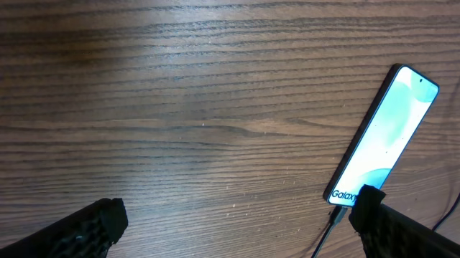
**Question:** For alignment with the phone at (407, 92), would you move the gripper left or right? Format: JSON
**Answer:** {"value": "right"}

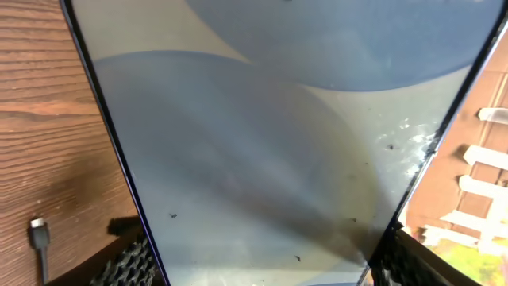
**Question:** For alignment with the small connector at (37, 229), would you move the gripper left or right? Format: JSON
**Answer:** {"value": "left"}

